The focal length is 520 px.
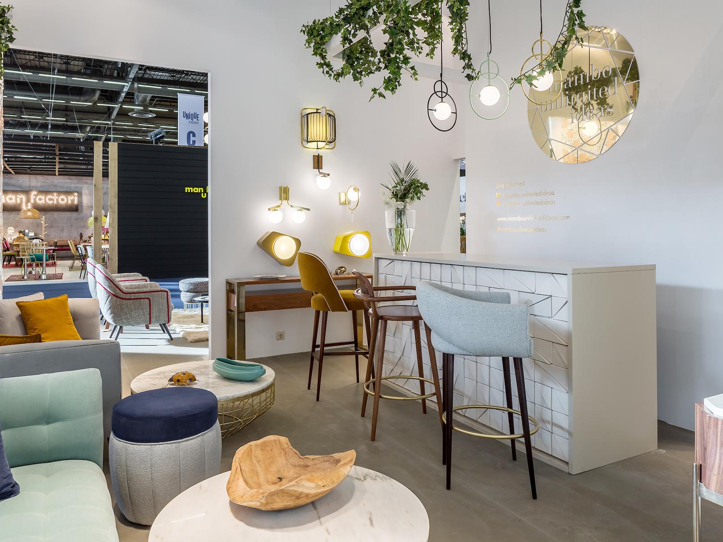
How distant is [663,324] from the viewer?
11.6 feet

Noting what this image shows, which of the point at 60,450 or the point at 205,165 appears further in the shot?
the point at 205,165

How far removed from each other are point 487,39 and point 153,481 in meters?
4.72

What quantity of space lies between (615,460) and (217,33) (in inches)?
191

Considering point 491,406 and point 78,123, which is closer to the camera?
point 491,406

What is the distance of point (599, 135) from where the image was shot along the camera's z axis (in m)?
3.92

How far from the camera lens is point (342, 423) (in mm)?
3477

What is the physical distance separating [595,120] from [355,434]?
9.53 feet

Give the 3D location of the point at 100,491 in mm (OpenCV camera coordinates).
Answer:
(-893, 753, 1751)

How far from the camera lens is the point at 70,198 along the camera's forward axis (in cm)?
2131

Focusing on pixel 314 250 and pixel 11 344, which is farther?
pixel 314 250

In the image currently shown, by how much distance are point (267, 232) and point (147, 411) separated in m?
3.27

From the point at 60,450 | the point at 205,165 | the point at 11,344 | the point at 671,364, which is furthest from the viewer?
the point at 205,165

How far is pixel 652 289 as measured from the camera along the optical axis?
2.97 m

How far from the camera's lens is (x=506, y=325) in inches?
93.6

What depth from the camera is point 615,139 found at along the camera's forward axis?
381cm

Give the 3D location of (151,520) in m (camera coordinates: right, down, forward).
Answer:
(-0.90, 1.07, 2.19)

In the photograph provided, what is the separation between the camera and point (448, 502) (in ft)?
8.00

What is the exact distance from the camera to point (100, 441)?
2.04 metres

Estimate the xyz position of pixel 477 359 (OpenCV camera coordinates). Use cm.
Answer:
(75, 57, 334)

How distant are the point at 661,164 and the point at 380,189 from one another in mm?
3008

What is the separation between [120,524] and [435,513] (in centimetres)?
139

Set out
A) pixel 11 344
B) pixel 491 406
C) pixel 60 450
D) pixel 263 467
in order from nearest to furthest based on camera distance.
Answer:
1. pixel 263 467
2. pixel 60 450
3. pixel 11 344
4. pixel 491 406
